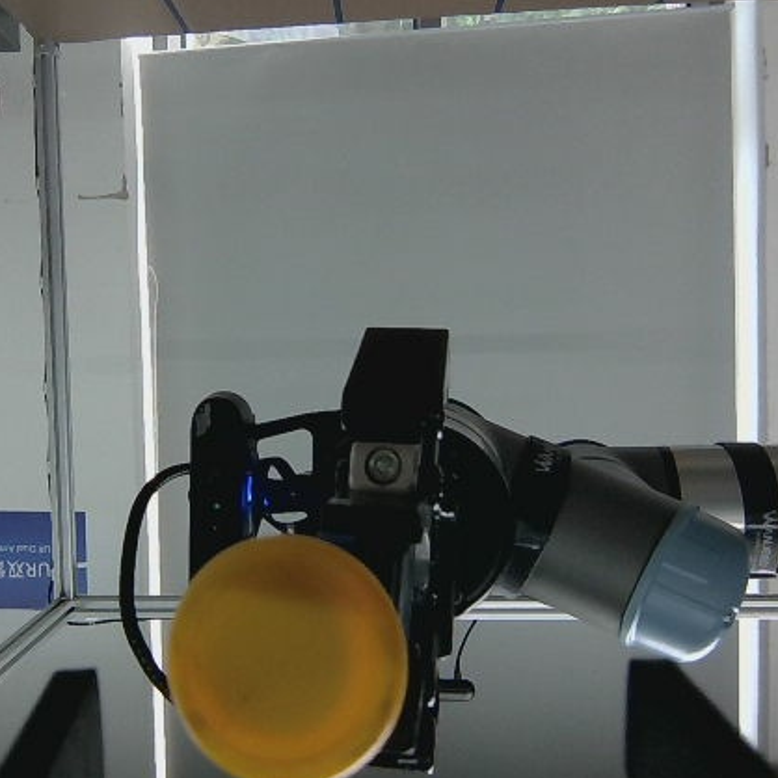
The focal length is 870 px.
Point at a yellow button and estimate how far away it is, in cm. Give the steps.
Position in the image: (287, 643)
Edge pixels: (168, 663), (406, 663)
Span in pixels = 406 - 168 = 238 px
Real span: about 4.6 cm
Depth = focal length * real span / span in pixels = 870 * 4.6 / 238 = 16.8 cm
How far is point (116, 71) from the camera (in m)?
2.55
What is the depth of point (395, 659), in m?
0.16
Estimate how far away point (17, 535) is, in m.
2.60
